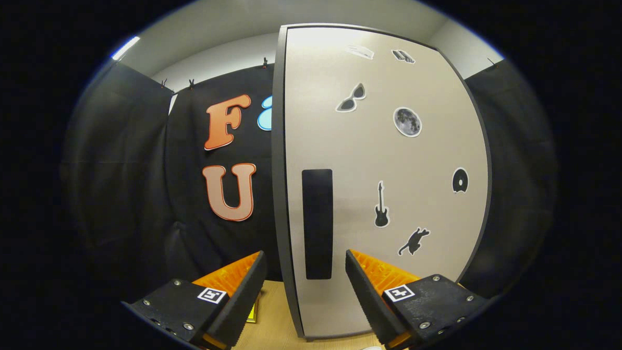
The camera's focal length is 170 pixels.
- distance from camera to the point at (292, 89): 20.2 cm
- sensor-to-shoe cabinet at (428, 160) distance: 19.2 cm
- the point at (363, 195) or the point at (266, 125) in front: The point at (363, 195)
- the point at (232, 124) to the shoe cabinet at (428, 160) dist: 87.6 cm
